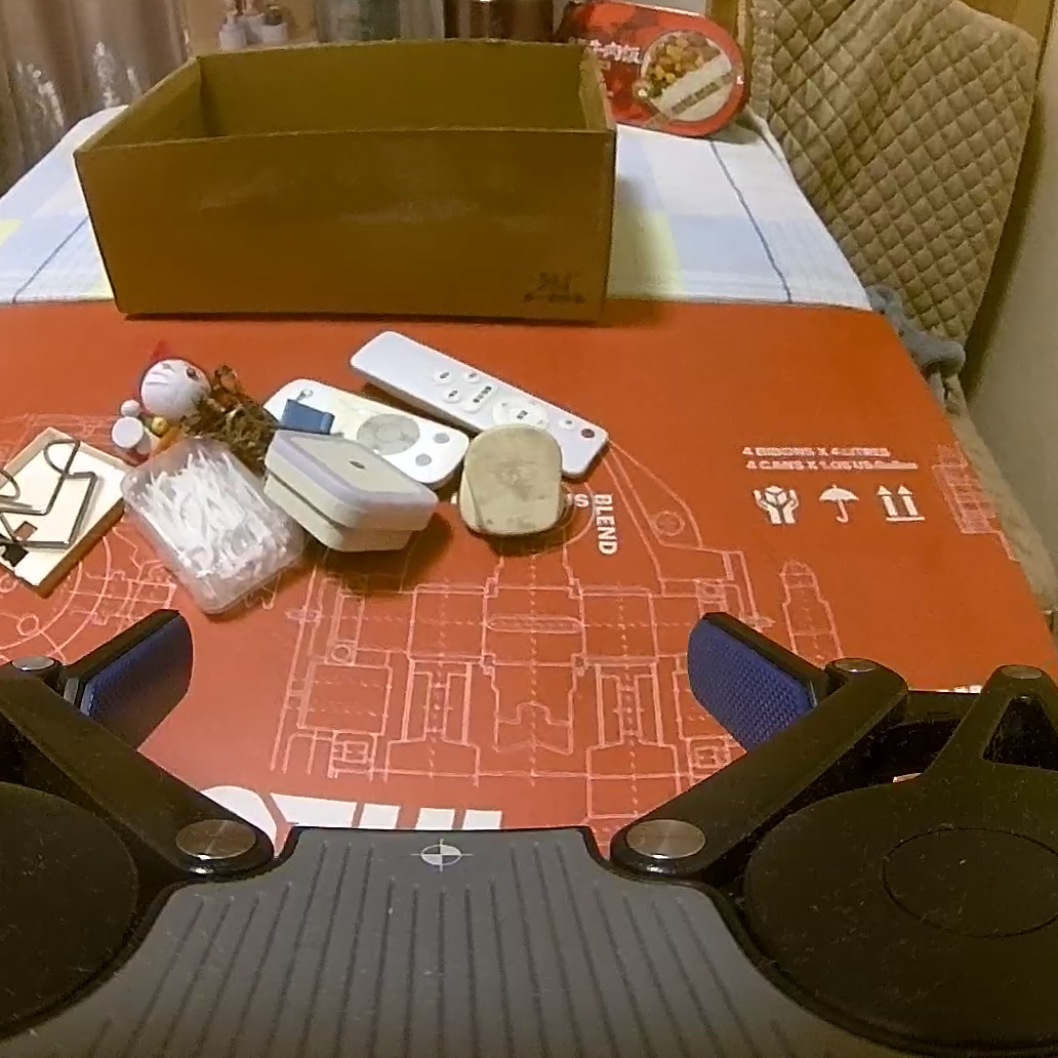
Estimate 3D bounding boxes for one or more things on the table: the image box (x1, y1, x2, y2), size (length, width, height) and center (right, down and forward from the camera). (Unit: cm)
white plastic box: [264, 431, 438, 552]; [6.1, 4.9, 5.6]; [-7.9, -0.8, 33.2] cm

